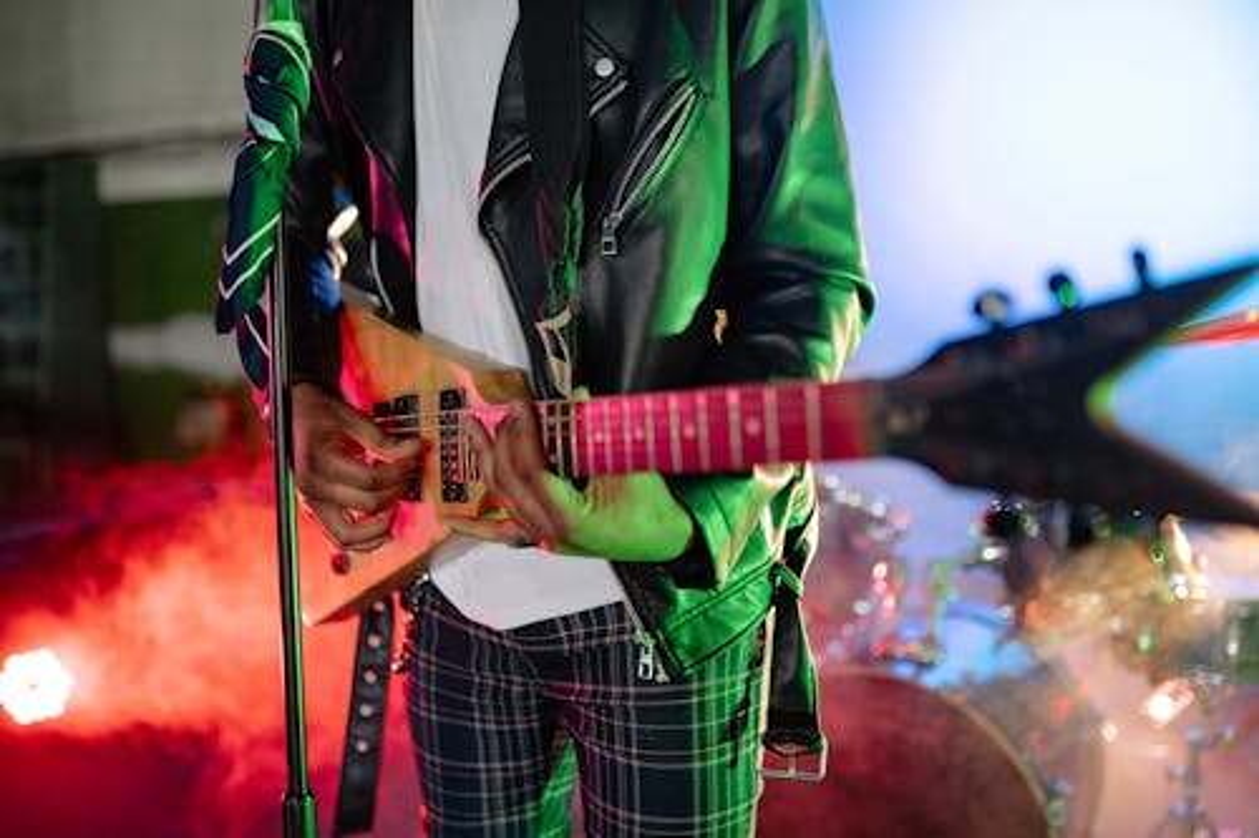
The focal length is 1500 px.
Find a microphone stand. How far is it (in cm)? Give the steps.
Pixel: (285, 544)
Endpoints: (280, 222), (300, 836)
Span in pixels = sqrt((300 - 280)**2 + (836 - 222)**2) = 614 px
Real span ~ 49.4 cm
Depth = focal length * real span / span in pixels = 1500 * 49.4 / 614 = 120.7 cm
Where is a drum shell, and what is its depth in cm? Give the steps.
Pixel: (950, 746)
Endpoints: (766, 783), (1099, 718)
Span in pixels = sqrt((1099 - 766)**2 + (783 - 718)**2) = 339 px
Real span ~ 53.4 cm
Depth = focal length * real span / span in pixels = 1500 * 53.4 / 339 = 236.3 cm
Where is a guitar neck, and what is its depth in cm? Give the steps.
Pixel: (706, 429)
Endpoints: (545, 439), (862, 419)
Span in pixels = sqrt((862 - 545)**2 + (439 - 419)**2) = 318 px
Real span ~ 23.1 cm
Depth = focal length * real span / span in pixels = 1500 * 23.1 / 318 = 109.0 cm
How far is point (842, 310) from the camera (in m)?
1.247
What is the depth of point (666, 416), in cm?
110.6
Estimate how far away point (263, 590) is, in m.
2.977
